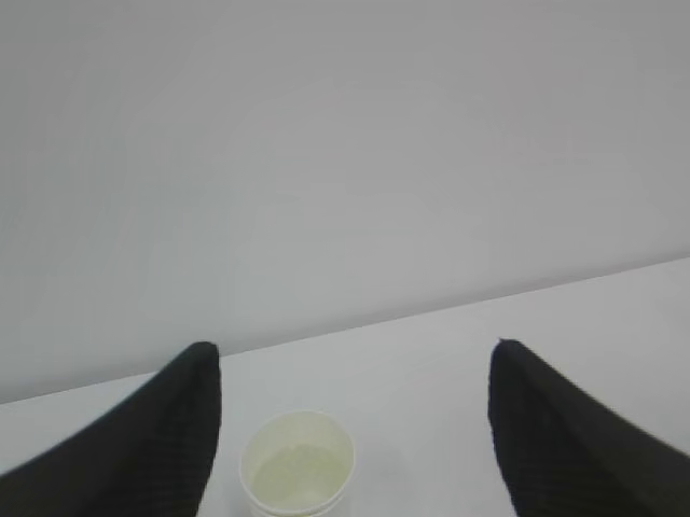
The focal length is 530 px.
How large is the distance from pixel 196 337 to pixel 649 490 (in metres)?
0.52

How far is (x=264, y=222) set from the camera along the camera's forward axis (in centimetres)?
50.2

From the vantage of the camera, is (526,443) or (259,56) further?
(259,56)

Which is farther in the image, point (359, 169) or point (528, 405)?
point (359, 169)

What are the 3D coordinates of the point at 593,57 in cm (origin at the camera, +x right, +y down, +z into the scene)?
(23.9, -17.6, 51.4)

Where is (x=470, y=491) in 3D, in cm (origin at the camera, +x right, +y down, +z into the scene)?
(9.1, 18.3, 39.0)

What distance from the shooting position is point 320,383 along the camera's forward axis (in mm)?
504

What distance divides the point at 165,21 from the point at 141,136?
92 mm

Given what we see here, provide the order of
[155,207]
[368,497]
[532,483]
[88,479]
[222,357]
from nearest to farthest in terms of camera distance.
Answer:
[88,479] → [532,483] → [368,497] → [155,207] → [222,357]

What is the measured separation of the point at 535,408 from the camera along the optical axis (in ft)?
0.31

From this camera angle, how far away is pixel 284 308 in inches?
22.07

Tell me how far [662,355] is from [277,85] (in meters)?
0.45

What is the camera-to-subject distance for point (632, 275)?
671 mm

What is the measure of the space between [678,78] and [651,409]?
34.2 cm

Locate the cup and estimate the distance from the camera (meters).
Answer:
[299,466], 0.356 meters

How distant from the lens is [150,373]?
0.55 m

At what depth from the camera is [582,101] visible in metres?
0.54

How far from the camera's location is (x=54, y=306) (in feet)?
1.59
